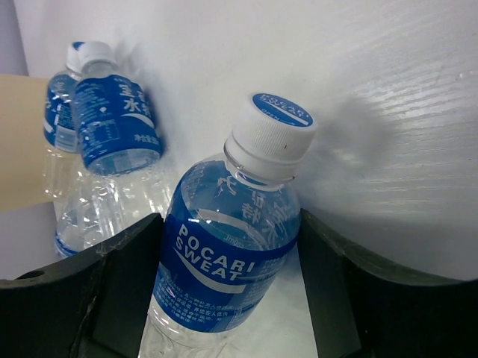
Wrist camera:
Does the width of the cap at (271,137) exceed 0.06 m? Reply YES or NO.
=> NO
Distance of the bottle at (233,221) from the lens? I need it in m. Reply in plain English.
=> Relative to the camera, the bottle at (233,221) sits at a depth of 0.114 m.
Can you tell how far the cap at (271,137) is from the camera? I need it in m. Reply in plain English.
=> The camera sees the cap at (271,137) at a depth of 0.106 m.
